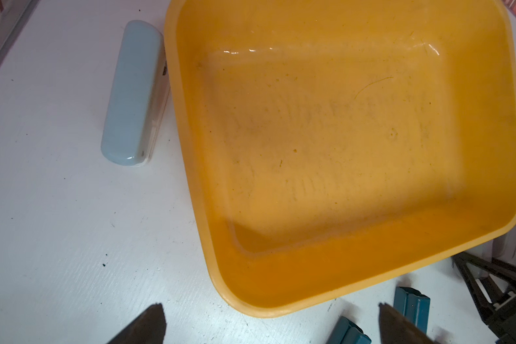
To point right at the shallow yellow plastic tray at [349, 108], I need to shift 98 mm right and 54 mm up.
Along the tool axis, the shallow yellow plastic tray sits beyond the tool tip by 216 mm.
